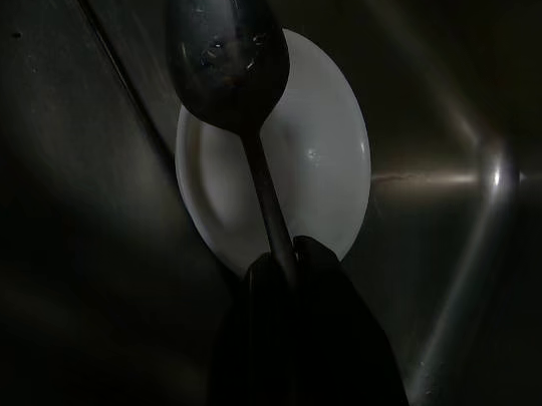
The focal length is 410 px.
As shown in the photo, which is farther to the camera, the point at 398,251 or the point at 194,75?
the point at 398,251

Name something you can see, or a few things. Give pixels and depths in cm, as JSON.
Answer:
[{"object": "metal spoon", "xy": [229, 51], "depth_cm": 11.1}, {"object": "small white dish", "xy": [331, 160], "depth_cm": 24.1}]

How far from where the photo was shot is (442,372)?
339 millimetres

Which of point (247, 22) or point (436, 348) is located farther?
point (436, 348)

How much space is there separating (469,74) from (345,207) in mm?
174

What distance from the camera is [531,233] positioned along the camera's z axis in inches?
14.18

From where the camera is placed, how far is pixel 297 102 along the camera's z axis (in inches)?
8.88

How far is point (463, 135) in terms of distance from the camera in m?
0.355

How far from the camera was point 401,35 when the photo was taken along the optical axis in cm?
30.8

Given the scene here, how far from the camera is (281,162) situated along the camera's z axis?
0.219 metres

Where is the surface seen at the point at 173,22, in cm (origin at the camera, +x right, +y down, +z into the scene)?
(-2.7, -5.0, 11.1)

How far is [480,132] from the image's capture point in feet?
1.167

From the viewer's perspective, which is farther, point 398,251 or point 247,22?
point 398,251

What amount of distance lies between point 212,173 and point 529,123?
29.2 centimetres

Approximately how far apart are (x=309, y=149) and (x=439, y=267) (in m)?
0.190

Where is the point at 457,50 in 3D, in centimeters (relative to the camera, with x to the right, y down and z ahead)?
(14.3, -11.8, 31.5)

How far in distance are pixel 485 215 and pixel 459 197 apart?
0.109 ft

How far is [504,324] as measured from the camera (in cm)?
33.9
